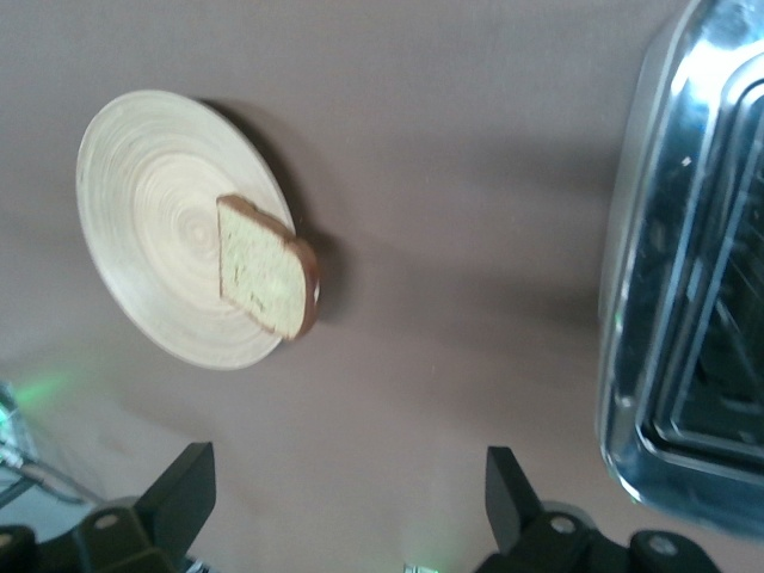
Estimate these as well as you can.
Which side edge, left or right, would the toaster leave the frame through if it took the longest horizontal path out?
Left
Would turning the camera right swing it toward or away from the toaster?
Toward
